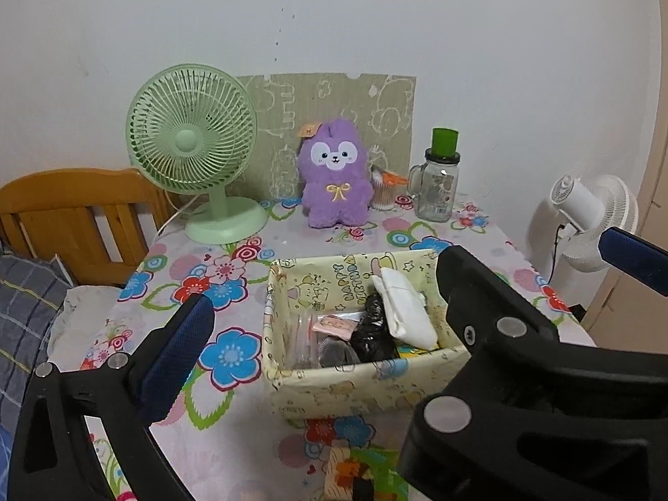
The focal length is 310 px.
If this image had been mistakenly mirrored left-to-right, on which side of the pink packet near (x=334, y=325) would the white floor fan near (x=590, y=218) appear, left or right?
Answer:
left
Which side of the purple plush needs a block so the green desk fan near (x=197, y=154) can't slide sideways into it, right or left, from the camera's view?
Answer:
left
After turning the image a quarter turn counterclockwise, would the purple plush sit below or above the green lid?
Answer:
below
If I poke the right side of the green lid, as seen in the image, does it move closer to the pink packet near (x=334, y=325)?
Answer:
yes
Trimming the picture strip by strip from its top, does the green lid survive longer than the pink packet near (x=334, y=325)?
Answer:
no
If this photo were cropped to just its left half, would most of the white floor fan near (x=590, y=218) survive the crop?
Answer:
no
